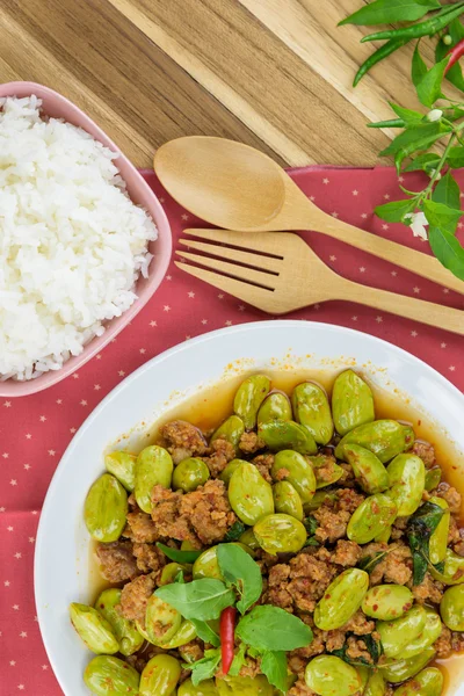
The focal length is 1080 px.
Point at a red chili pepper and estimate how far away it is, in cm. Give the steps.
Pixel: (227, 637)
Edges: (226, 673), (229, 607)
Size in the image = √((229 - 226)² + (673 - 607)²) = 66 px
Physical size ≈ 3.1 cm
Depth = focal length · physical size / size in the image = 1080 · 3.1 / 66 = 50.7 cm
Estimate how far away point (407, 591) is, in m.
0.518
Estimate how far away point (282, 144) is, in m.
0.559
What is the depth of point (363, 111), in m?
0.558
